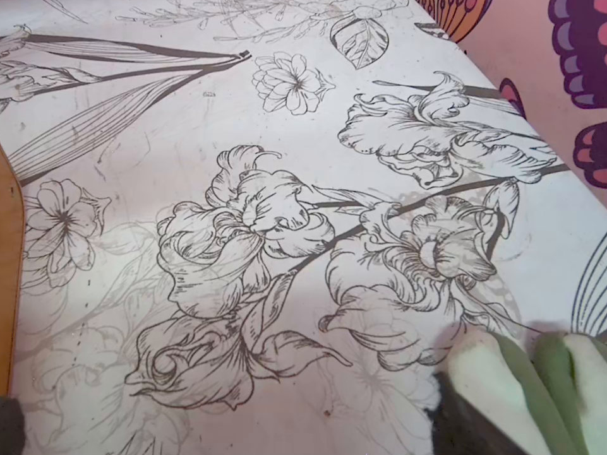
How far is the spot at pixel x=207, y=153 beyond the spot at pixel x=278, y=325 as seen from the camera?
0.050 meters.
Which is the more distant of the spot at pixel x=10, y=298 and the spot at pixel x=400, y=207?
The spot at pixel x=400, y=207.
Distance of the spot at pixel x=442, y=82 from the lens?
0.315 meters.
Is the separation between the spot at pixel x=316, y=193 and the camera under 0.1 meters? Yes or no?
No.
the depth at the spot at pixel x=253, y=92?
0.284 meters.
The spot at pixel x=207, y=153 from the spot at pixel x=442, y=82, distance?
0.176 meters.
